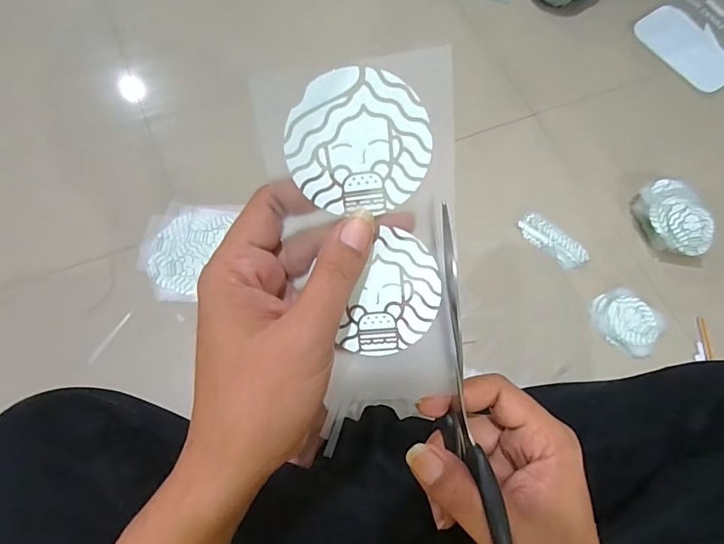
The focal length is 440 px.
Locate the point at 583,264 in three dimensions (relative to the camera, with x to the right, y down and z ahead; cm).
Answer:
(33.1, -1.1, 65.3)

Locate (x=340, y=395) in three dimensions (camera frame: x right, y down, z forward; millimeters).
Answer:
(-25, 144, 512)

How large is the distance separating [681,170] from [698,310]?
0.28 m

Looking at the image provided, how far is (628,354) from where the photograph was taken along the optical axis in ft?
2.01

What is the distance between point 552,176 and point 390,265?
59.1 centimetres

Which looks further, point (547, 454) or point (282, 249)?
point (547, 454)

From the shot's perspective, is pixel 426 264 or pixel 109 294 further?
pixel 109 294

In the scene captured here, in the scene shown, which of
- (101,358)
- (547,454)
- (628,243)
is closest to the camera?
(547,454)

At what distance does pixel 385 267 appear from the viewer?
230 mm

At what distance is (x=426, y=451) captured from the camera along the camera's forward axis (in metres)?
0.23

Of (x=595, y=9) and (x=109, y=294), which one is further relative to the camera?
(x=595, y=9)

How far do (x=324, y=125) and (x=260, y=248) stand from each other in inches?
2.56

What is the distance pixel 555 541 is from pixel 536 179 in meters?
0.59

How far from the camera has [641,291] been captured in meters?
0.66

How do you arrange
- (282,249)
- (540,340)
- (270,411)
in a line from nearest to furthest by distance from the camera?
(270,411) → (282,249) → (540,340)

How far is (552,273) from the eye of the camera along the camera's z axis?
64.4cm

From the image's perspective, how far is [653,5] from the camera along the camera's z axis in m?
0.88

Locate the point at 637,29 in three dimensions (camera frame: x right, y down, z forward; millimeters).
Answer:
(533, -469, 849)

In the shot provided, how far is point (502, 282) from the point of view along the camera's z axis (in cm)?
63.7

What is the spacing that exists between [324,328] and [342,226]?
51 millimetres

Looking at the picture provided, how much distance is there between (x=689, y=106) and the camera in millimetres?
817

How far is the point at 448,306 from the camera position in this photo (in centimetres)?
22.3

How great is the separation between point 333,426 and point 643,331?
458mm
